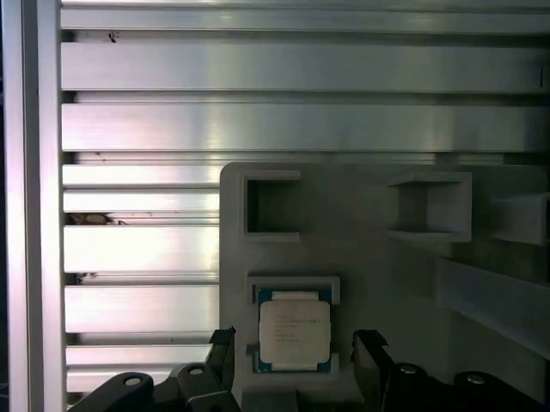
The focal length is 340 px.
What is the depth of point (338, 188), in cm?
21.8
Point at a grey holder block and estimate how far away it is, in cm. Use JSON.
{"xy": [434, 199], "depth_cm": 21.1}
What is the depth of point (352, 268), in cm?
22.0
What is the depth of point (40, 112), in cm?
21.8
